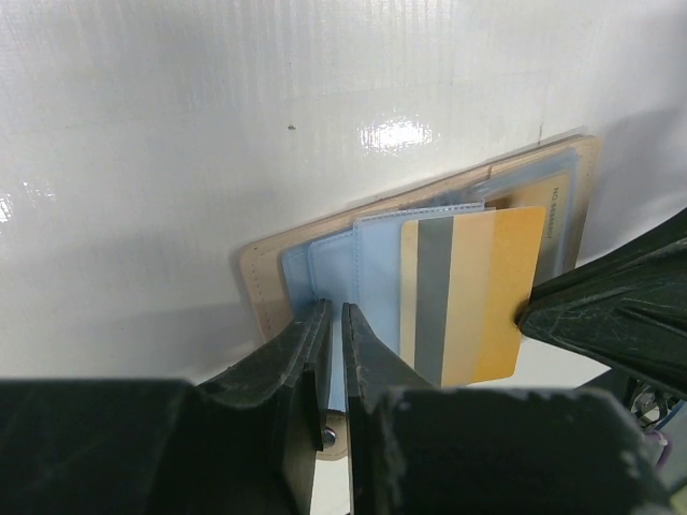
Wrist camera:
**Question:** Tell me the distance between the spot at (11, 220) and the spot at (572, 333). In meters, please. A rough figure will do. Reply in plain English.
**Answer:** distance from the spot at (11, 220) to the spot at (572, 333) is roughly 0.19 meters

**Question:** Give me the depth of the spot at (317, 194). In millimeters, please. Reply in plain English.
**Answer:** From the lens, the spot at (317, 194) is about 136 millimeters away.

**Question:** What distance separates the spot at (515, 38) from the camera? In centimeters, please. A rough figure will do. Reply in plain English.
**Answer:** The spot at (515, 38) has a depth from the camera of 14 centimeters.

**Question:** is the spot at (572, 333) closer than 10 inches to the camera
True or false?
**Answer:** True.

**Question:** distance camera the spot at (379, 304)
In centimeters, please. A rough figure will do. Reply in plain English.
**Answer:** In this image, the depth of the spot at (379, 304) is roughly 16 centimeters.

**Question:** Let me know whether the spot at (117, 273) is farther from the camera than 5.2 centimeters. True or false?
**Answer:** True.

